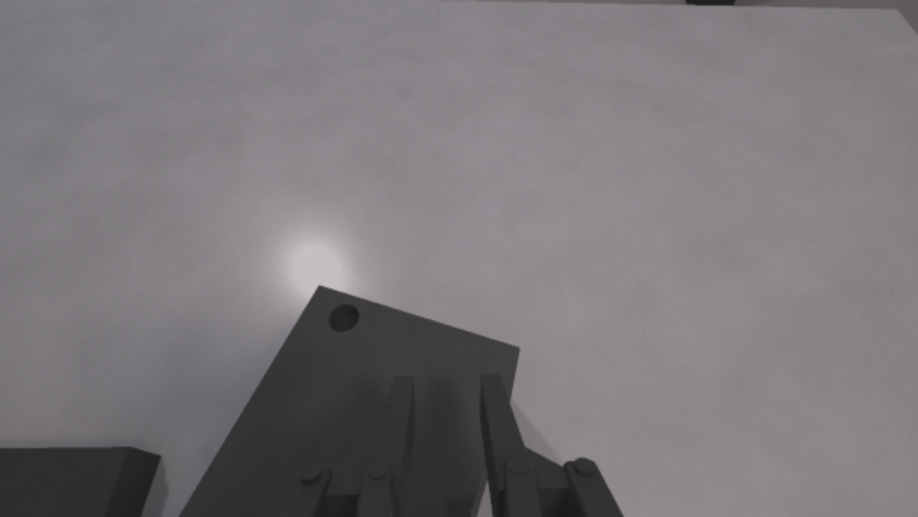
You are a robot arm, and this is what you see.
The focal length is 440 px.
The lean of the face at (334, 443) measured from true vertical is 90°.
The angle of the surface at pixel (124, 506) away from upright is 0°.
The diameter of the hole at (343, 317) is 1.4 cm.
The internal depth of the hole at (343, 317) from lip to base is 1.1 cm.
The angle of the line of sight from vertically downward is 34°.
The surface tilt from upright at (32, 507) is 90°.
